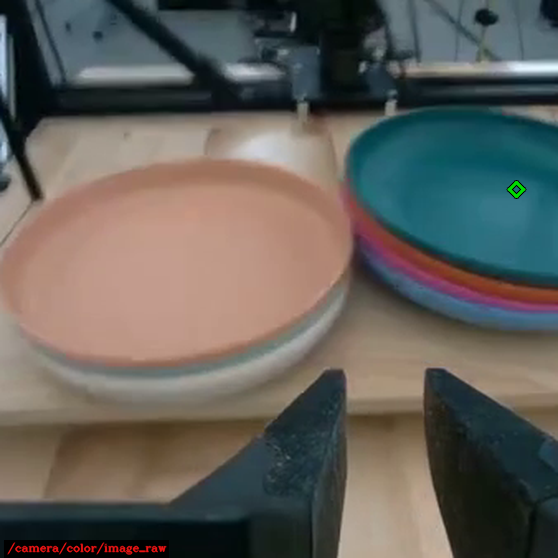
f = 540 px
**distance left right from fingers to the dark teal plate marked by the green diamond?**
right by 10.8 cm

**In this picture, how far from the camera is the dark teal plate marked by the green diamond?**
36.9 cm

